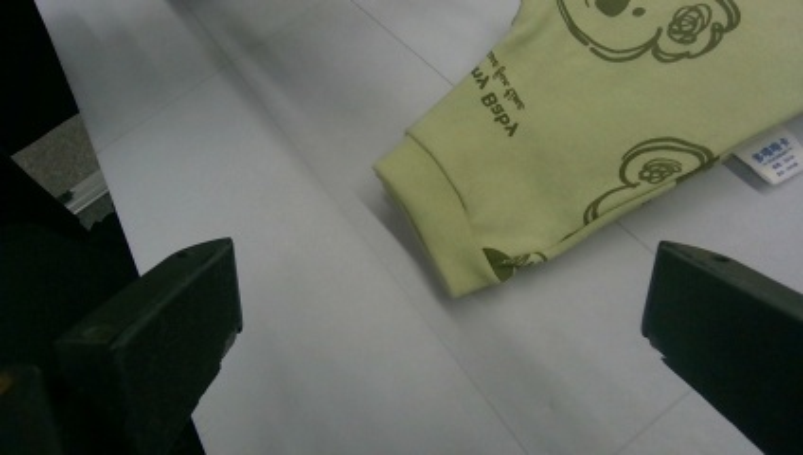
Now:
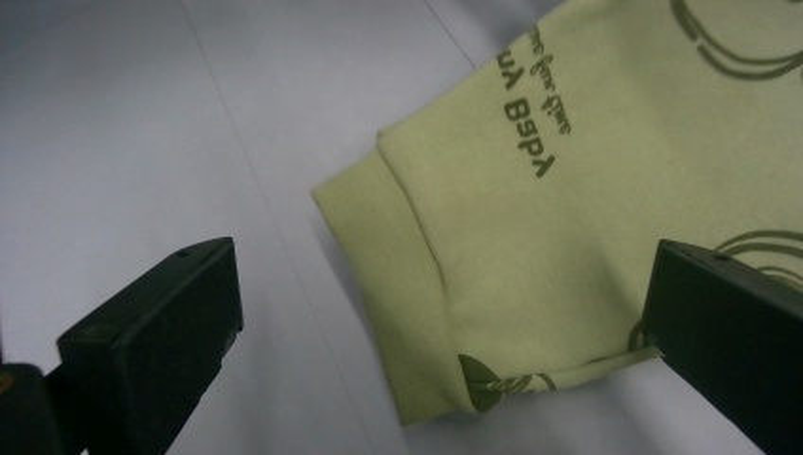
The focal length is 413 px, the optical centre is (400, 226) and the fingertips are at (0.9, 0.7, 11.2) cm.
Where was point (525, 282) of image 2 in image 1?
[514, 199]
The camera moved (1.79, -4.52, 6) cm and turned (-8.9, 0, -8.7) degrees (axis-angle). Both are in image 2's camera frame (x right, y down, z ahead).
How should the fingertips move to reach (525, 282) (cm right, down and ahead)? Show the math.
Match in image 1: (514, 199)
Lens distortion: small
With the camera's turn undone = (514, 199) rotated by (8.9, 0, 8.7) degrees = (524, 152)
Disparity in y = 152 - 282 = -130 px
Pixels from centre = 152 - 226 = -74 px
Depth = (focal length * move down - pixels from centre * move ahead) / disparity = (413 * (-4.52) - (-74) * 6) / (-130) = (-1866.76 - (-444)) / (-130) = -1422.76 / (-130) = 10.9 cm
Right of the camera = (x - centre x) * depth / focal length = (525 - 400) * 10.9 / 413 = 3.3 cm
Down from the camera = (y - centre y) * depth / focal length = (282 - 226) * 10.9 / 413 = 1.5 cm
From the fingertips = (right, down, depth) - fingertips = (3.3, 1.5, 10.9) - (0.9, 0.7, 11.2) = (2.4, 0.8, -0.3) cm
Would the fingertips close on that exact spot? maybe
